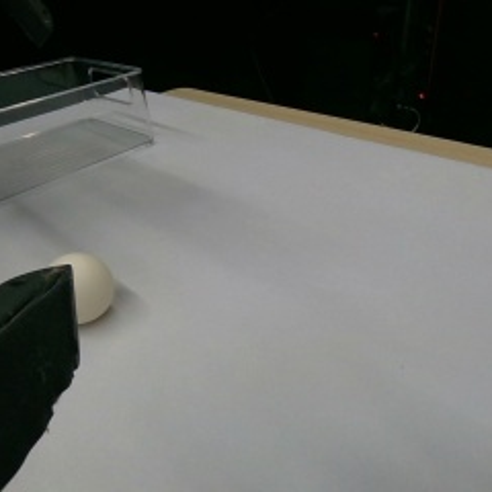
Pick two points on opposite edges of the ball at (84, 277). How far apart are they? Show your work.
True span ≈ 3.7 cm
Edges: (74, 252), (101, 314)
Apparent span = √((101 − 74)² + (314 − 252)²) = 68 px
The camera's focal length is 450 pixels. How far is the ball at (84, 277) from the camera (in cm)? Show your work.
Depth = focal length × true span / apparent span = 450 × 3.7 / 68 = 24.5 cm
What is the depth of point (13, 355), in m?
0.07
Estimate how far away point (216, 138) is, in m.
0.49
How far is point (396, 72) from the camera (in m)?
1.55
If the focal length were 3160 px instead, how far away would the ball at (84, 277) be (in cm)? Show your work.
Depth = focal length × true span / apparent span = 3160 × 3.7 / 68 = 171.9 cm
